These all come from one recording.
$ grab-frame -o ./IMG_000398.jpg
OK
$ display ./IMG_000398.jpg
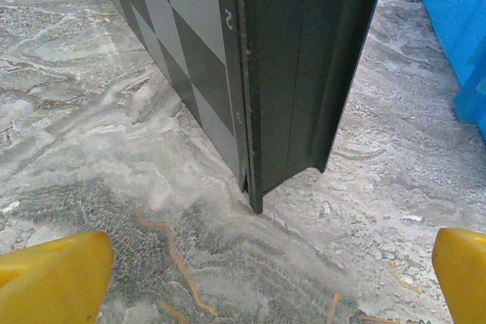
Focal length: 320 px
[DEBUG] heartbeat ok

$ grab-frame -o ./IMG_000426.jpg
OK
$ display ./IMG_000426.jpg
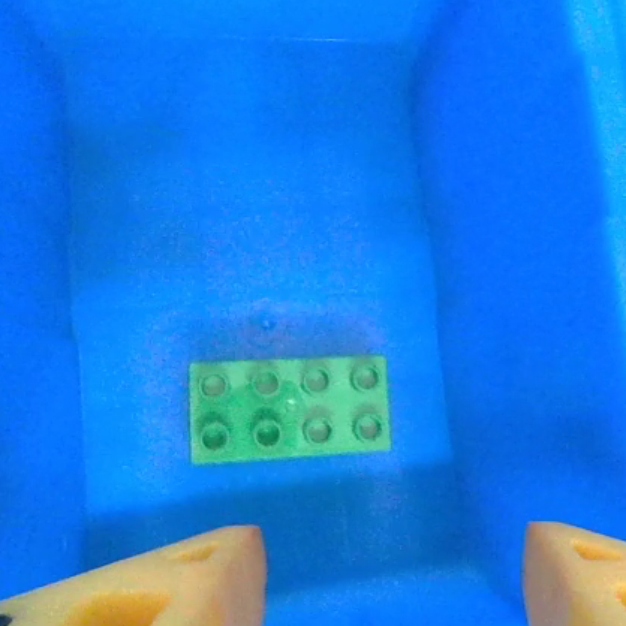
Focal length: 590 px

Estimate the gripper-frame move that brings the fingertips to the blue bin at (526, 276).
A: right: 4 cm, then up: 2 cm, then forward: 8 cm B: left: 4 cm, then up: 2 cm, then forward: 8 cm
A

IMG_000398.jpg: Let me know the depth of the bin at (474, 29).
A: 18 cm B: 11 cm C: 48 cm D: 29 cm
A

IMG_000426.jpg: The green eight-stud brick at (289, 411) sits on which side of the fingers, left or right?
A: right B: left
B

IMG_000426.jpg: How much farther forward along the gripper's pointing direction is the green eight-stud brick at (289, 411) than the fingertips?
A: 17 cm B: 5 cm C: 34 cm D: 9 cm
D

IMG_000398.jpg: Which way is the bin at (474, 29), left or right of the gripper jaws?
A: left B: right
B

